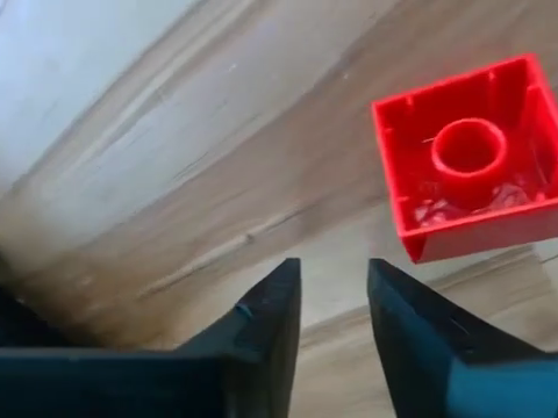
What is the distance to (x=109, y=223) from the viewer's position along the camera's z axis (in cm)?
12.8

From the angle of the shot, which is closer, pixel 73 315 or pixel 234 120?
pixel 234 120

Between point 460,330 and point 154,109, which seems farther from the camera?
point 154,109

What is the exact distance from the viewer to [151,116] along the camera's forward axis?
4.12 inches

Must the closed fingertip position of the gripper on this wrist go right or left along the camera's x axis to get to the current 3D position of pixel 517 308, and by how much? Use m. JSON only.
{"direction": "right", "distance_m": 0.059}

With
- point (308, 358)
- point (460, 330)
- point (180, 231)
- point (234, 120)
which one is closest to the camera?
point (460, 330)

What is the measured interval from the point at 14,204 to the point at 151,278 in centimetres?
5.1

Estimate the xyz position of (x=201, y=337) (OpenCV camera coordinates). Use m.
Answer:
(-0.013, 0.022, 0.065)

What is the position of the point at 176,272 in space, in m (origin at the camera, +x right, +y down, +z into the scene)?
(-0.036, 0.022, 0.135)

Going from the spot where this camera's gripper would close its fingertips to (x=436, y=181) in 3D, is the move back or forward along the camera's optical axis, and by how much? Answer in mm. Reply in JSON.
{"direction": "back", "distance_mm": 32}

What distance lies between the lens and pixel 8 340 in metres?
0.144

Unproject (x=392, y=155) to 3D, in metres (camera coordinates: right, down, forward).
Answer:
(0.024, -0.011, 0.078)

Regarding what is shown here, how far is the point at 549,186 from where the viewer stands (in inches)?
2.68

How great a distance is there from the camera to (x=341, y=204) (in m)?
0.108

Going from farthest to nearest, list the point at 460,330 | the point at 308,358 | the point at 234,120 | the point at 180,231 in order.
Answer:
1. the point at 308,358
2. the point at 180,231
3. the point at 234,120
4. the point at 460,330

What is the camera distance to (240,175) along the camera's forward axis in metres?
0.109

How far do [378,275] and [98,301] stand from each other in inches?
4.50

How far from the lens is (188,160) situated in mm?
110

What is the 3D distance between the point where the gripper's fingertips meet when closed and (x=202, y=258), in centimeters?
4.8

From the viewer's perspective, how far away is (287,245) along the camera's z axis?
119 millimetres

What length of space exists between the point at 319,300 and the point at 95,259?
8.1 cm

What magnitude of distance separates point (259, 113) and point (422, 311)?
0.062 meters

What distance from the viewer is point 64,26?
9.6 centimetres

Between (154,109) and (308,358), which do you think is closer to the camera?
(154,109)

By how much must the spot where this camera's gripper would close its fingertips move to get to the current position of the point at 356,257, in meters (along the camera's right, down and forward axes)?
(0.006, -0.005, 0.008)

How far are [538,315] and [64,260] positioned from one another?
6.49 inches

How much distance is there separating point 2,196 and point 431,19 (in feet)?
0.460
